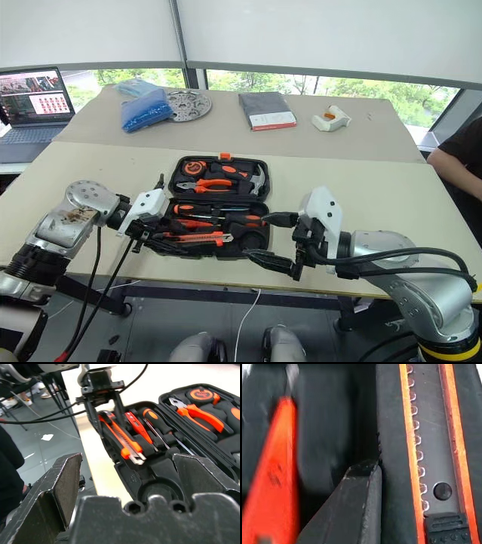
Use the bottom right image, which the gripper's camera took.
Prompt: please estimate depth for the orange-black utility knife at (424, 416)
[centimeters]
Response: 10.6cm

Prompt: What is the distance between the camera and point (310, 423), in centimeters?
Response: 12.5cm

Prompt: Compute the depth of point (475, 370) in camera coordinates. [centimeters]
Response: 10.6cm

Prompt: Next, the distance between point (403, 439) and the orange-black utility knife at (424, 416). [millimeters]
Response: 11mm

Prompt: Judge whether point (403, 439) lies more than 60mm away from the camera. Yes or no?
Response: yes

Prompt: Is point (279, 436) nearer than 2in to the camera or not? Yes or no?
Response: no

